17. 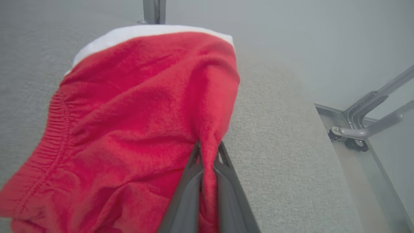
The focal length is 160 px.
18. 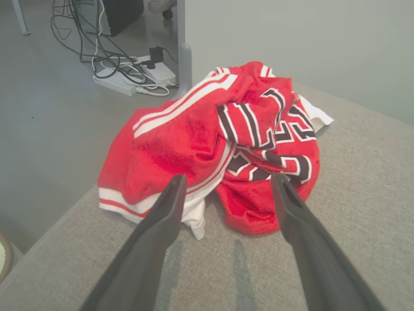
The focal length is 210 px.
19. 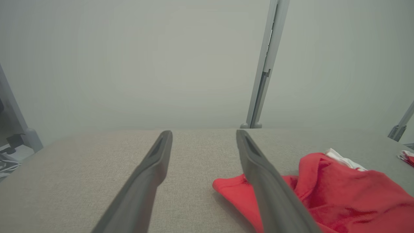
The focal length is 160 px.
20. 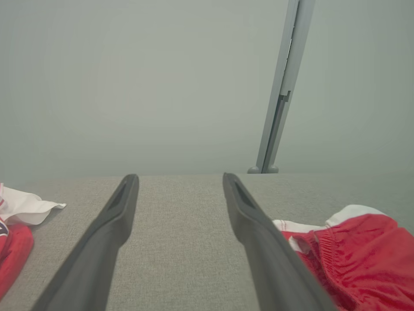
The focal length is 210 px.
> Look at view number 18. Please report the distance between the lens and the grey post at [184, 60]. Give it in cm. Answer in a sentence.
Relative to the camera, the grey post at [184, 60] sits at a depth of 76.3 centimeters.
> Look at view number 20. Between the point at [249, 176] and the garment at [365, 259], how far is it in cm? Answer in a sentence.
The actual distance between the garment at [365, 259] and the point at [249, 176] is close to 26.5 centimeters.
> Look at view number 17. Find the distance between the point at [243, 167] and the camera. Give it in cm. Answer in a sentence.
The photo places the point at [243, 167] at a depth of 16.7 centimeters.
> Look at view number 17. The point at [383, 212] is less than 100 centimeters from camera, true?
yes
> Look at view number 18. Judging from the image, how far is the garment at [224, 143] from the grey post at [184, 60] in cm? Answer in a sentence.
distance from the garment at [224, 143] to the grey post at [184, 60] is roughly 69.1 centimeters
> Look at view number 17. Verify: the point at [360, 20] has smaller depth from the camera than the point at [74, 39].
no
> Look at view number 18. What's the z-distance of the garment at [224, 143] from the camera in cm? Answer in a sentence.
From the look of it, the garment at [224, 143] is 15.7 centimeters from the camera.
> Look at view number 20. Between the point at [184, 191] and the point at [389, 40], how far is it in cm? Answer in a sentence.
The estimated distance from the point at [184, 191] to the point at [389, 40] is 77.5 centimeters.
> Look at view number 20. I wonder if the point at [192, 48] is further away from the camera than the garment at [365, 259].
yes
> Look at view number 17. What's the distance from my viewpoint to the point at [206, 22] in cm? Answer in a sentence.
The distance between the lens and the point at [206, 22] is 53.0 centimeters.
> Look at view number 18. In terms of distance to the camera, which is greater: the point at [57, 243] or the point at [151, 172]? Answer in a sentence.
For the point at [57, 243] versus the point at [151, 172], the deeper object is the point at [57, 243].
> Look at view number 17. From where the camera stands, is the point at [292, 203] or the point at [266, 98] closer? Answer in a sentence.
Comparing the point at [292, 203] and the point at [266, 98], the smaller distance from the camera belongs to the point at [292, 203].
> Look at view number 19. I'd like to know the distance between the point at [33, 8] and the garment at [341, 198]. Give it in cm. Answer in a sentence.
The distance from the point at [33, 8] to the garment at [341, 198] is 88.5 centimeters.
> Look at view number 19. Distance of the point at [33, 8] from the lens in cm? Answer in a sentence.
Looking through the camera, the point at [33, 8] is about 47.7 centimeters away.
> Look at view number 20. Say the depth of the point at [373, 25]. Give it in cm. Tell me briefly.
The point at [373, 25] sits 64.8 centimeters from the camera.
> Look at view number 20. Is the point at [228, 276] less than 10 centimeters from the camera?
no
